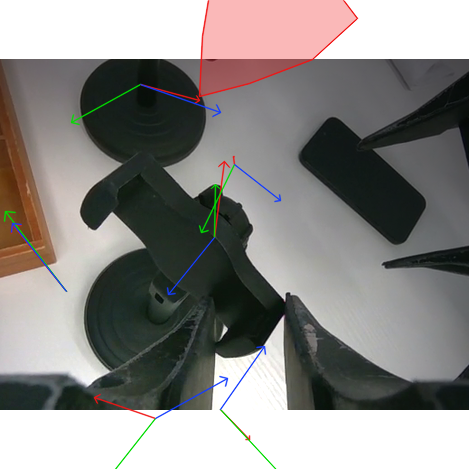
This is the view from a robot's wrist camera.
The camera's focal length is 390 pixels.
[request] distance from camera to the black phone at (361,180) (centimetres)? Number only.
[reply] 41.5
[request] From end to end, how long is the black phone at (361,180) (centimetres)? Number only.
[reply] 14.6
